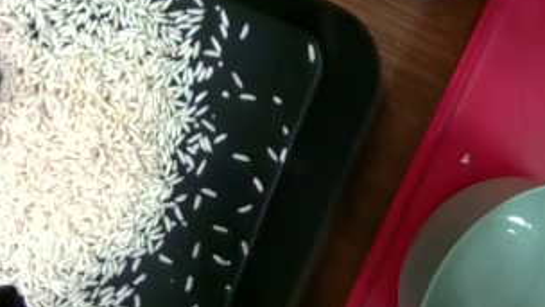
Question: Identify the one closer to the camera: the spot at pixel (370,289) or the spot at pixel (330,122).
Answer: spot at pixel (330,122)

Question: How far is the spot at pixel (481,96) from where the picture was taken? Report lengths in centimetres. A rough figure will do. Just the number.
Answer: 25

Question: Would the spot at pixel (436,26) be more than 38 centimetres from the camera in this shot? Answer yes or no.
Answer: No

Question: What's the depth of the spot at pixel (70,119) in this frame? Report lengths in centimetres. A rough figure will do. Just the number.
Answer: 22

